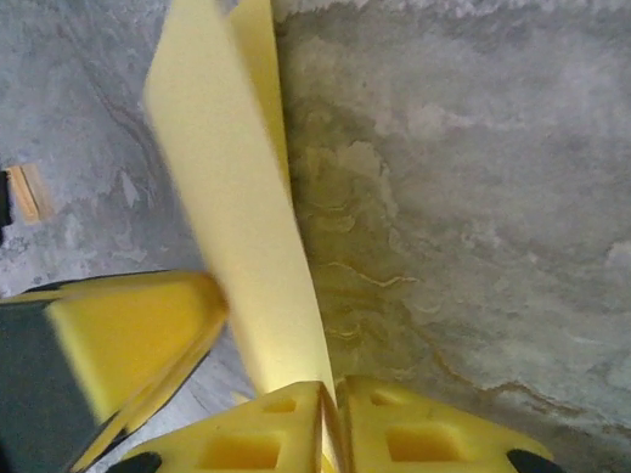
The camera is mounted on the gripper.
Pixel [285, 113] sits 111 millimeters from the camera.
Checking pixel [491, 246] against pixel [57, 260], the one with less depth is pixel [491, 246].
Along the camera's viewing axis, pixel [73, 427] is 128 millimeters out.
